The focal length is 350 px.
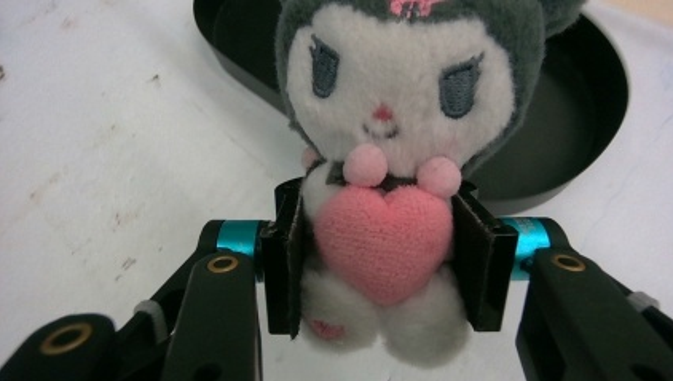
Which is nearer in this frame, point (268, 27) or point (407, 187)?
point (407, 187)

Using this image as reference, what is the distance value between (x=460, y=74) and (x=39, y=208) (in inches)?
11.23

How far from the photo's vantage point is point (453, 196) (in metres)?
0.090

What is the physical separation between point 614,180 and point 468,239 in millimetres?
169

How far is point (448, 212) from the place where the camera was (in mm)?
81

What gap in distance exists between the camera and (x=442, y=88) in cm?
7.1

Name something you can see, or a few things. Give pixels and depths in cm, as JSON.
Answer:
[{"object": "small plush toy", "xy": [397, 150], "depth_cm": 7.8}]

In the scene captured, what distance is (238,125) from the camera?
0.789 feet

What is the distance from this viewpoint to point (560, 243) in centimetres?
7.7

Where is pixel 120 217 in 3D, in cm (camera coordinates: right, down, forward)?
(-14.1, 1.8, 22.4)

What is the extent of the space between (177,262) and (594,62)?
0.276m

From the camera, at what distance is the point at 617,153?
199 millimetres

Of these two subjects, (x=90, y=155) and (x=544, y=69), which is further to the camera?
(x=90, y=155)

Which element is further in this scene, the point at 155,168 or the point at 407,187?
the point at 155,168

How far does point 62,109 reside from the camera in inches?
10.59

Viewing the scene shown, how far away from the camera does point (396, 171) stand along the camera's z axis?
81 mm

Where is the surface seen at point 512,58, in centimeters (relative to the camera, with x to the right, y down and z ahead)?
(3.6, -2.7, 7.0)

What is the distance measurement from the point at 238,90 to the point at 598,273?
239 millimetres
